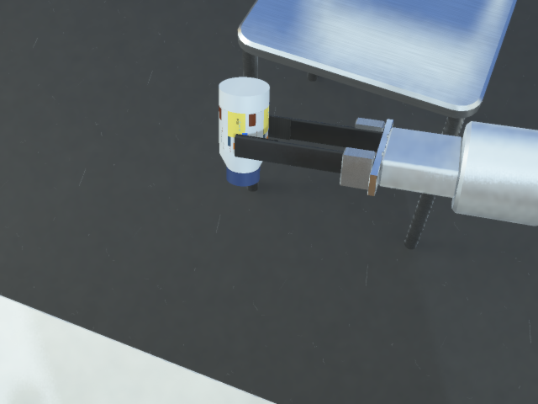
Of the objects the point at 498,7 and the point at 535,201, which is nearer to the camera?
the point at 535,201

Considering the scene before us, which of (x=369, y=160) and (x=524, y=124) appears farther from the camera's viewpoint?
(x=524, y=124)

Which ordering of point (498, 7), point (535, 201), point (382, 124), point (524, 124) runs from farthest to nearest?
point (524, 124)
point (498, 7)
point (382, 124)
point (535, 201)

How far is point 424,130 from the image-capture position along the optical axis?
1667 mm

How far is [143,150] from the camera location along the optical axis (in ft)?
5.325

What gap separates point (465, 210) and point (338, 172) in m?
0.104

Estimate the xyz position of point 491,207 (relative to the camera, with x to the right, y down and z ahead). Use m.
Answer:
(0.170, 0.004, 0.519)

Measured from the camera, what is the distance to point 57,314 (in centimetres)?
138.4

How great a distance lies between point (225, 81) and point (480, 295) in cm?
101.6

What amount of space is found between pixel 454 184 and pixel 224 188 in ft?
3.515

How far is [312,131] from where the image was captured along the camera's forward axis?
0.591m

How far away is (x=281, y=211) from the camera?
1.529m

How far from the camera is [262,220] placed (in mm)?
1516

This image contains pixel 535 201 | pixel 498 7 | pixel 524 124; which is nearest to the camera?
pixel 535 201

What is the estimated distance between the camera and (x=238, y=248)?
147.4cm

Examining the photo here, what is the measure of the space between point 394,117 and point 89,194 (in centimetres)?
76.3

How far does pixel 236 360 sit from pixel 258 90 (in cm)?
87.7

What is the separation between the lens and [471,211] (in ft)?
1.742

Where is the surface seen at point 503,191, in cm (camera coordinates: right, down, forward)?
(17.6, -0.8, 50.7)

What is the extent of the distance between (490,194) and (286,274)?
0.951m

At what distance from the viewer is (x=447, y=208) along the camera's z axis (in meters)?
1.538

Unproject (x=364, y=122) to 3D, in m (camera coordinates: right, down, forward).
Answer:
(0.082, -0.068, 0.581)

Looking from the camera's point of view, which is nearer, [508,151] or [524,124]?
[508,151]
